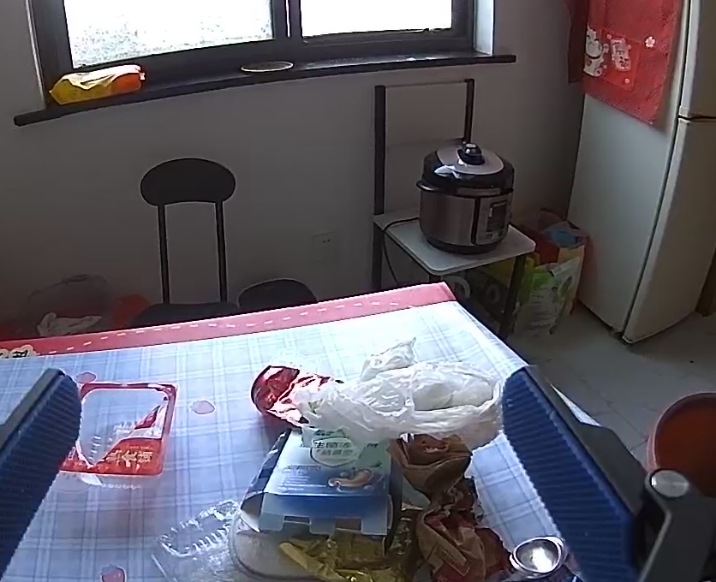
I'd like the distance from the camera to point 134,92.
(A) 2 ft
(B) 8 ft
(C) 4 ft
C
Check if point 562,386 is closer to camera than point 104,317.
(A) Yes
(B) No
B
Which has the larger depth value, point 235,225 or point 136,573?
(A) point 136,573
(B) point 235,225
B
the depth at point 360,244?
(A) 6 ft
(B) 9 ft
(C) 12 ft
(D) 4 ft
A
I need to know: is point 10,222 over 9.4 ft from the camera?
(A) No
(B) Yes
A
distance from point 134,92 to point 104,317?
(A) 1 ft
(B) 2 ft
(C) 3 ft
B
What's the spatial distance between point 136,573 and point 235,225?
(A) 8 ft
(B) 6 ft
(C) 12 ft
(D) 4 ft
D
